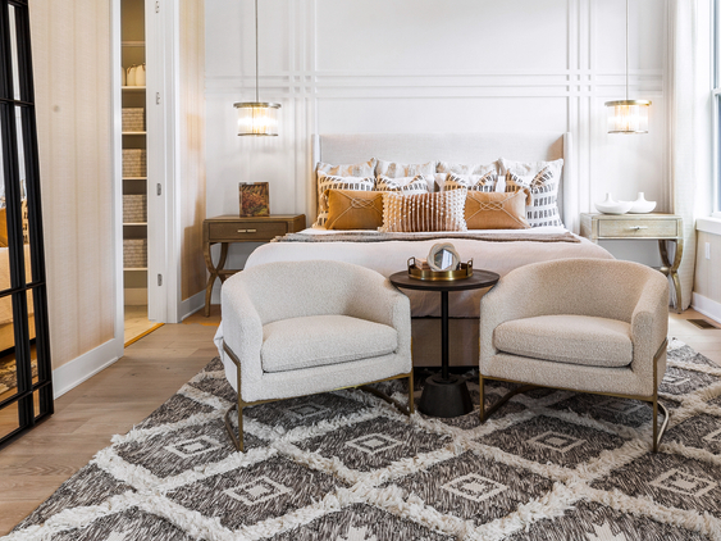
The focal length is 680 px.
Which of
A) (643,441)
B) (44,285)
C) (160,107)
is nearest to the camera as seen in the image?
(643,441)

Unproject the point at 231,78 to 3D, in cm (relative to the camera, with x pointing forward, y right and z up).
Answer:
(565, -105, 160)

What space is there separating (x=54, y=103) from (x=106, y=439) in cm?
163

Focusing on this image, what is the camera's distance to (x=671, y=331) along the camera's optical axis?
173 inches

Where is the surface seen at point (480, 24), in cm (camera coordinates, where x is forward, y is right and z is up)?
(534, 100, 202)

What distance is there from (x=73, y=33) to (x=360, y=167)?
7.72 ft

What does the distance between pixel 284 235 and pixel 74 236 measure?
1616mm

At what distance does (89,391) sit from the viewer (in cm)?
371

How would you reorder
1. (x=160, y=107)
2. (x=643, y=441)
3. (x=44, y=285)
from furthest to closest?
(x=160, y=107)
(x=44, y=285)
(x=643, y=441)

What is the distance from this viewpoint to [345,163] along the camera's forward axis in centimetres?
559

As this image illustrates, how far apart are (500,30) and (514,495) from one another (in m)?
4.08

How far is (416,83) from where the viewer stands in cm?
547

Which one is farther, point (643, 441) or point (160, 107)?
point (160, 107)

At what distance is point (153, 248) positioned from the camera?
5156 mm

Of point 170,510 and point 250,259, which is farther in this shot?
point 250,259

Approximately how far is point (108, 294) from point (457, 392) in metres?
2.19

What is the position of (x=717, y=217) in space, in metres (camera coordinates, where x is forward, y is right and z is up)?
(4.83, 2.69, 0.39)

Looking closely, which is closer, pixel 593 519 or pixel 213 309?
pixel 593 519

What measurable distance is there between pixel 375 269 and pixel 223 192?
2.51 m

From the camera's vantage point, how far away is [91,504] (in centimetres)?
247

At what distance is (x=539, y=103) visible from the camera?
5380mm

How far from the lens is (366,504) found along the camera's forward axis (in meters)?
2.35

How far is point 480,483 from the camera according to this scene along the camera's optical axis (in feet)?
8.01
